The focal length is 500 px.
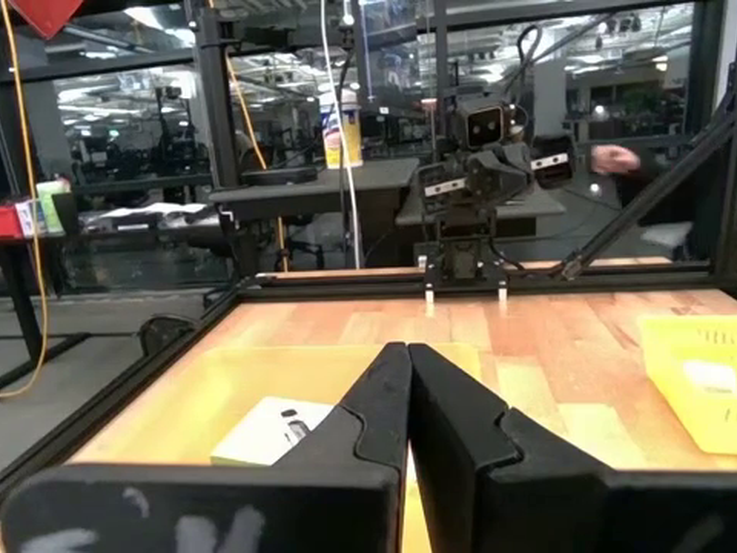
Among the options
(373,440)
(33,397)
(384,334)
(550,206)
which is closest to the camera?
(373,440)

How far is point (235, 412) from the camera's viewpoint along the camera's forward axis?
1.544 feet

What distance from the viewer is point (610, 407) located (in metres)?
0.443

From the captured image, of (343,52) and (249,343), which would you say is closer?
(249,343)

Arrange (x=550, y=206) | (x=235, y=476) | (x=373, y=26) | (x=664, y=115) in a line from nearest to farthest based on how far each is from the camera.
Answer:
(x=235, y=476) < (x=373, y=26) < (x=550, y=206) < (x=664, y=115)

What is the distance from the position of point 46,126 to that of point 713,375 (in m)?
4.333

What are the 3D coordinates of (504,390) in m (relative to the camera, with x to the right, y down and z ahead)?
(0.132, 0.112, 0.486)

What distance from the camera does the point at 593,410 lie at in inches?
17.33

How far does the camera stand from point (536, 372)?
1.692 feet

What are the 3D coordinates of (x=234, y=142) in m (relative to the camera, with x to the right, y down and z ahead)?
(-0.317, -0.316, 1.163)

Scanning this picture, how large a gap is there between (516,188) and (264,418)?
13.20 inches

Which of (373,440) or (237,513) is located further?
(373,440)

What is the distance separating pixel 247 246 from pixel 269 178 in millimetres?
172

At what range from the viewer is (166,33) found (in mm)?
3420

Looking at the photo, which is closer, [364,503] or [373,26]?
[364,503]

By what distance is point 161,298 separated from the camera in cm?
367.0

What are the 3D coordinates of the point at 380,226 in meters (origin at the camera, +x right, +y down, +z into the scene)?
(0.024, -0.110, 1.101)

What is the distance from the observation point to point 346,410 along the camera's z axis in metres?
0.074

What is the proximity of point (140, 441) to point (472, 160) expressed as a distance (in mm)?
428

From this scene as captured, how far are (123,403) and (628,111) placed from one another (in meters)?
3.584

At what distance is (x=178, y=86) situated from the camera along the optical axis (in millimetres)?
3431

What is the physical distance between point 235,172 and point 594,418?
983mm

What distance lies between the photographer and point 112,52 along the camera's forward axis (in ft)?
11.475
